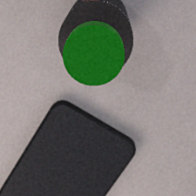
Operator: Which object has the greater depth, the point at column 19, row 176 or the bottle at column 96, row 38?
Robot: point at column 19, row 176
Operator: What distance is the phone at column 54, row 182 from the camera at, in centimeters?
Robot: 37.5
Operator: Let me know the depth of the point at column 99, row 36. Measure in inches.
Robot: 8.7
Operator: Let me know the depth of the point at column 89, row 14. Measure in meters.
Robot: 0.243
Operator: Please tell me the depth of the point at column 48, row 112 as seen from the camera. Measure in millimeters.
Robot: 359
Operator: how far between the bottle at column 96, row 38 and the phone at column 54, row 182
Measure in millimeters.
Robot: 186
